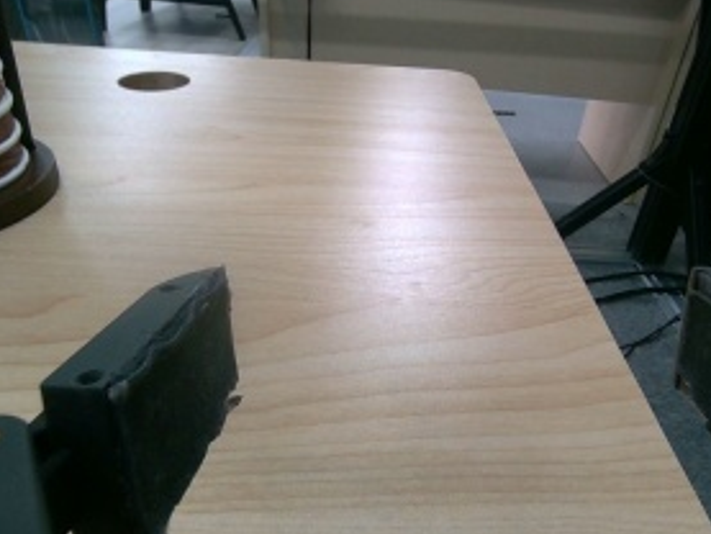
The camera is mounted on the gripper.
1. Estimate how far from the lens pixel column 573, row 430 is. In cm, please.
16.5 cm.
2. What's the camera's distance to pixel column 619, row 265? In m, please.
1.475 m.
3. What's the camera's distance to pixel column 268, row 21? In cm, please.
157.7 cm.
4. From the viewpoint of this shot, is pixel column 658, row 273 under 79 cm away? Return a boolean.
False
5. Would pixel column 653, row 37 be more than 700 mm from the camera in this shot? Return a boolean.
True
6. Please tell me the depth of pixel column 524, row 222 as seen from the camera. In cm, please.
27.1 cm.
